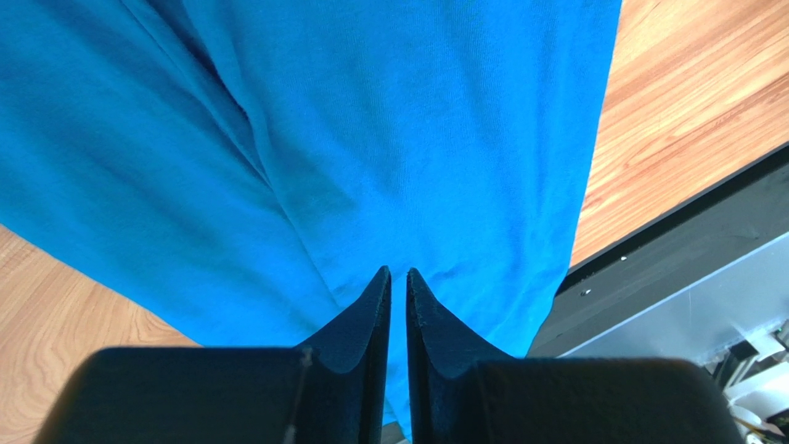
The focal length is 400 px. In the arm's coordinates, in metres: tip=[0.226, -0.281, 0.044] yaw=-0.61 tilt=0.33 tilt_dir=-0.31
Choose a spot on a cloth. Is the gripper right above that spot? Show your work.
Cloth: at (261, 147)
Where the gripper would land: (373, 215)
Offset right in the picture ≈ -0.037 m
Offset up in the picture ≈ 0.045 m
Picture right, in the arm's axes = (cos(yaw), sin(yaw)) = (cos(-0.61), sin(-0.61)) = (0.820, -0.573)
Picture up, in the arm's axes = (-sin(yaw), cos(yaw)) = (0.573, 0.820)
Move = offset right × picture right + offset up × picture up = -0.037 × (0.820, -0.573) + 0.045 × (0.573, 0.820) = (-0.005, 0.058) m
Target = tip + move = (0.226, -0.281) + (-0.005, 0.058) = (0.221, -0.223) m
Length of the move = √((-0.005)² + 0.058²) = 0.058 m
Lined up (within 0.02 m)? 0.058 ≥ 0.02, so no
